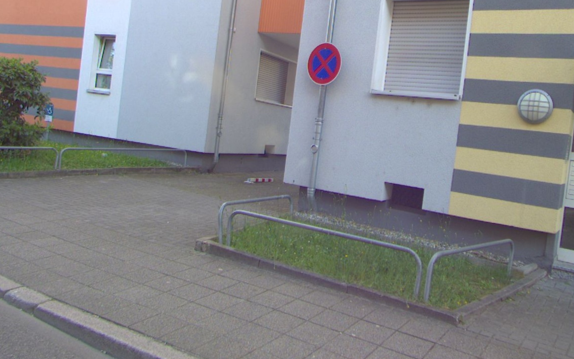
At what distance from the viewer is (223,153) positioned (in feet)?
41.5

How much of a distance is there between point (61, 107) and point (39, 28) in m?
2.48

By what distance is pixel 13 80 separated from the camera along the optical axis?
9502mm

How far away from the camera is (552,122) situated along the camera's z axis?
5.51 metres

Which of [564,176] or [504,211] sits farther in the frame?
[504,211]

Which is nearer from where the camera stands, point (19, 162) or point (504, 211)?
point (504, 211)

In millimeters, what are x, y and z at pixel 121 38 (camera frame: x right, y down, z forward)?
(-4340, -3610, 13298)

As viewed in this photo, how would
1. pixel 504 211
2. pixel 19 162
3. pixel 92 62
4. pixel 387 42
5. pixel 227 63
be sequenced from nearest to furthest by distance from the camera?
pixel 504 211 < pixel 387 42 < pixel 19 162 < pixel 227 63 < pixel 92 62

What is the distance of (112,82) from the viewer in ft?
44.2

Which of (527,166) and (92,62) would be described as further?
(92,62)

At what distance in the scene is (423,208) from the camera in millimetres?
6771

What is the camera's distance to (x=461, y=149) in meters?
6.11

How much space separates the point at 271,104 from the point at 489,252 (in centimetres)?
932

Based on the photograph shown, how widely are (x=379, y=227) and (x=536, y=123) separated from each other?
2477 mm

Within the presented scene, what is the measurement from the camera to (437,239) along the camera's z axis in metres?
6.47

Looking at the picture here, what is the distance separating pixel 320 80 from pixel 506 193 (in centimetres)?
292

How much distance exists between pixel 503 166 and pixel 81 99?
11.8 metres

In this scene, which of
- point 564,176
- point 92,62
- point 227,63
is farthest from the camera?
point 92,62

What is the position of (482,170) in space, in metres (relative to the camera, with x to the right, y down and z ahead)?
(2.42, -0.10, 5.98)

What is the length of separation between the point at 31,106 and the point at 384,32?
6.90m

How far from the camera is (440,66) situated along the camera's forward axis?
21.4 feet

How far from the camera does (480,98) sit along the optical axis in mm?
5933

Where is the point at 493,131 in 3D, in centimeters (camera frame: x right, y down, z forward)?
(254, -56, 587)
